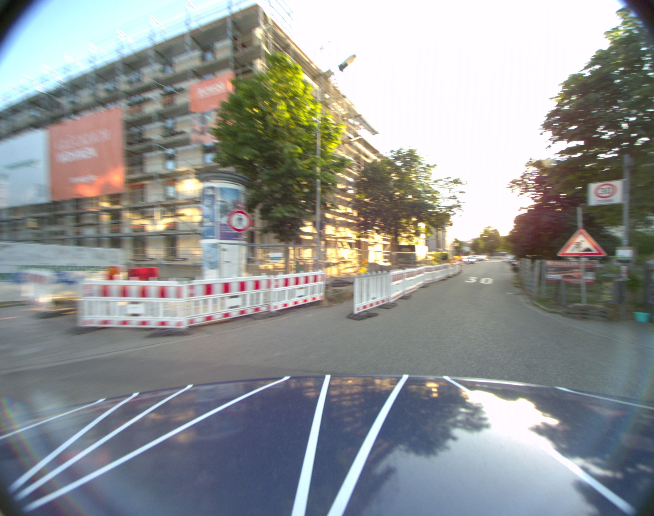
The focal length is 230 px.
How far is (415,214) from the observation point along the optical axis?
1604 centimetres

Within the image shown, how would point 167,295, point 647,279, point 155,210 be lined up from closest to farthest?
point 167,295
point 647,279
point 155,210

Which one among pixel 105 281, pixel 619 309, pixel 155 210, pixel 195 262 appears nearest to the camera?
pixel 619 309

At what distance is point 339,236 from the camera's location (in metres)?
9.37

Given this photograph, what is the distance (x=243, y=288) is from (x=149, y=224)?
642 inches

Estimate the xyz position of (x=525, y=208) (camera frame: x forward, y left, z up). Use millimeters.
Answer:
(14679, -12605, 3308)

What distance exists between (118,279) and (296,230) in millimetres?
7021

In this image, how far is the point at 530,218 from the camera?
12.3m

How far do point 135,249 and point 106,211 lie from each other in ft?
11.1

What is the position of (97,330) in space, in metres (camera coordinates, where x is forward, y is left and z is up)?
(4.68, 4.70, -1.43)

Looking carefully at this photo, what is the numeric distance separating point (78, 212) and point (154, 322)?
20726 millimetres

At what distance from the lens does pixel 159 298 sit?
4.64 metres

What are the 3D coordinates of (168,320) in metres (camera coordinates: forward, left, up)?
(5.41, 3.76, -1.42)

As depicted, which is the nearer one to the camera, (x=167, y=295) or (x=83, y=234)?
(x=167, y=295)

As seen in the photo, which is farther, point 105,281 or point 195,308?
point 105,281

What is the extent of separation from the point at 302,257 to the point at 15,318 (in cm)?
1283

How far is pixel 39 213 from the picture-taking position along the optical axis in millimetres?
20658

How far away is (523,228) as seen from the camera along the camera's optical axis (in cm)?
1401

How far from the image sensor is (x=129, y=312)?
20.4ft

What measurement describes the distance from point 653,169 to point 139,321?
1308 cm

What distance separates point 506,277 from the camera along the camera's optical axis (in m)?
19.9

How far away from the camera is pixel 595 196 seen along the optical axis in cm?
602

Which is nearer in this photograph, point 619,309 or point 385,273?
point 619,309
